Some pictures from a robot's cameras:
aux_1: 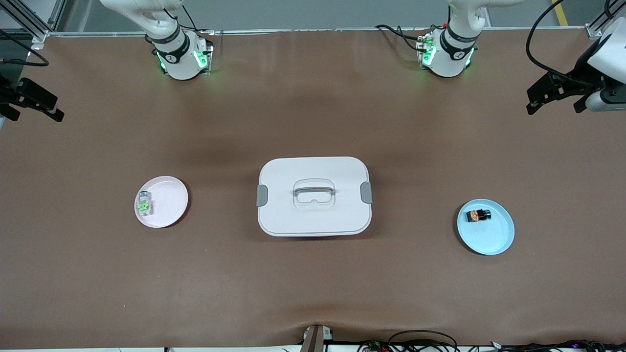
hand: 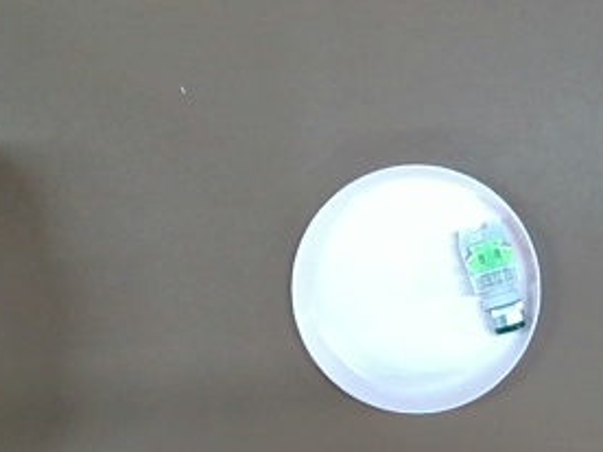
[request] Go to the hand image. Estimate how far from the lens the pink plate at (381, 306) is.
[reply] 62.7 centimetres.
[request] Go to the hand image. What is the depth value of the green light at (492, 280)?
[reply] 59.9 centimetres.
